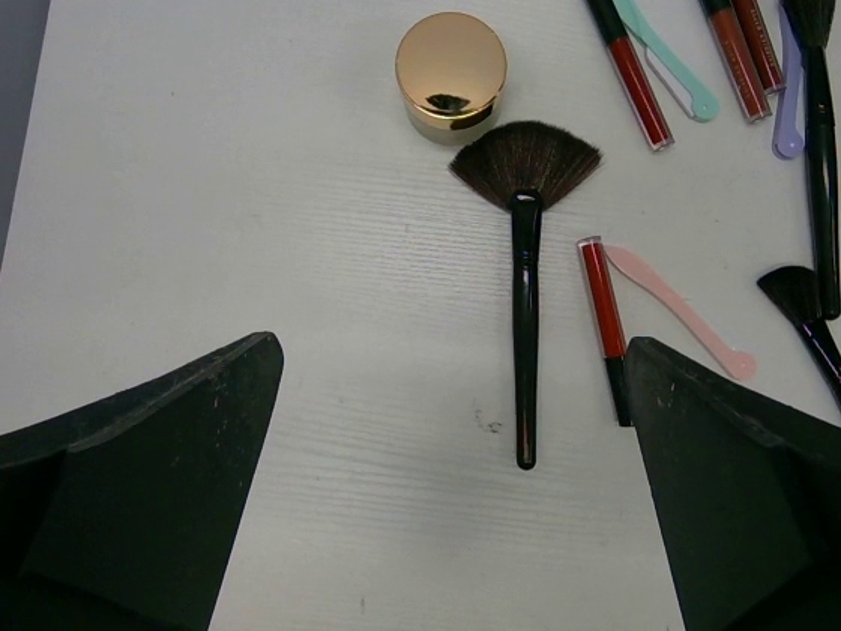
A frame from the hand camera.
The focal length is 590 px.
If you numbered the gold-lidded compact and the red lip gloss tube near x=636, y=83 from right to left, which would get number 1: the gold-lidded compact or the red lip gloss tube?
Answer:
The red lip gloss tube.
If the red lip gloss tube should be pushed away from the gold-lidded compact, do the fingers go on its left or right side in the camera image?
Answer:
Left.
